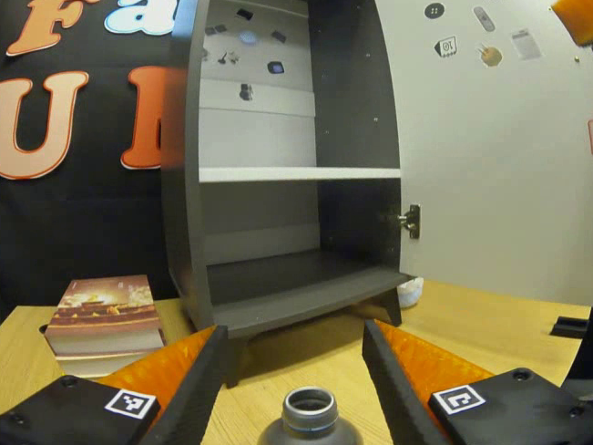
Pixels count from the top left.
What distance separates the spot at pixel 163,305 from the book seen at 106,312?
[1] 21.3 in [2] 33.2 in [3] 13.6 in [4] 51.9 in
Answer: [3]
What distance separates the table seen at 292,362 from the cabinet seen at 256,139?
[1] 12.5 in [2] 21.2 in
Answer: [2]
What distance separates the spot at pixel 486,198 from the spot at pixel 133,320?
[1] 11.4 in [2] 21.4 in [3] 40.0 in
Answer: [2]
What distance separates the spot at pixel 399,109 from the spot at pixel 131,126?
[1] 25.2 in [2] 49.0 in
Answer: [1]
What distance separates the spot at pixel 329,292 from the spot at pixel 158,34?
[1] 35.4 in [2] 76.8 in
Answer: [1]
